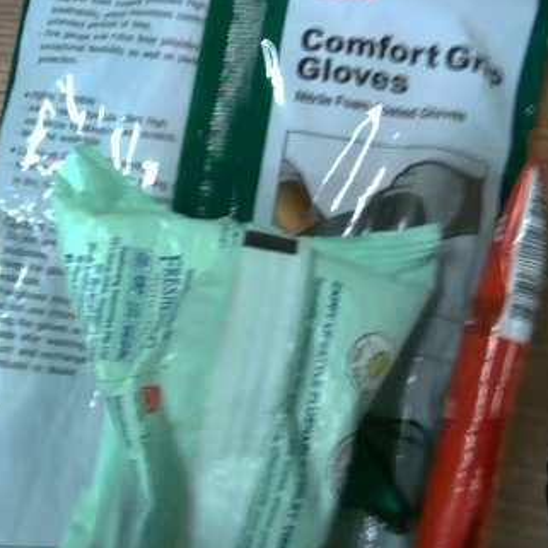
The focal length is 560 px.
Prompt: Suppose the barcode is dragged straight away from the pale green packet near (246,321). Which way does it move in the camera's view, right or left? Answer in JSON.
Response: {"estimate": "right"}

Prompt: With sorted(objs, key=lambda o: o.x), would the barcode appear before or after a detection at the image's centre column? Answer in JSON.
Response: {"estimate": "after"}

